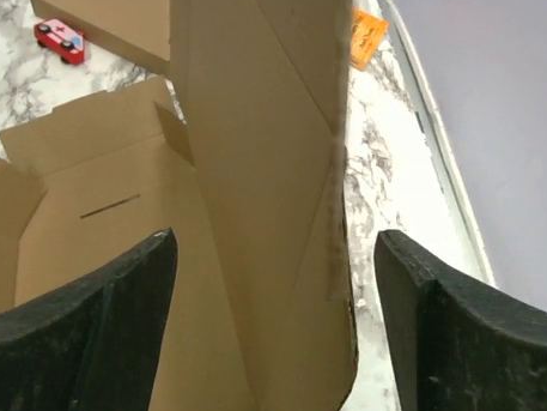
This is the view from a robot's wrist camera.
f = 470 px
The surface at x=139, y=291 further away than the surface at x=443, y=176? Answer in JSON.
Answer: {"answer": false}
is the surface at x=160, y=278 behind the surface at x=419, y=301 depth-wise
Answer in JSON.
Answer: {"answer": true}
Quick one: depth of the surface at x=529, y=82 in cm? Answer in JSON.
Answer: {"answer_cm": 51.1}
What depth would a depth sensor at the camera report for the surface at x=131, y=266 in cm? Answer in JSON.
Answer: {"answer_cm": 11.3}
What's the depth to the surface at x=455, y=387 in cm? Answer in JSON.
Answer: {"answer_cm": 8.3}
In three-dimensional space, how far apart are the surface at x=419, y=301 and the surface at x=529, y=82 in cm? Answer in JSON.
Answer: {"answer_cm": 50.9}
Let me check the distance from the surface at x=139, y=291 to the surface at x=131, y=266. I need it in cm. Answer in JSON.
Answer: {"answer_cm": 0.8}
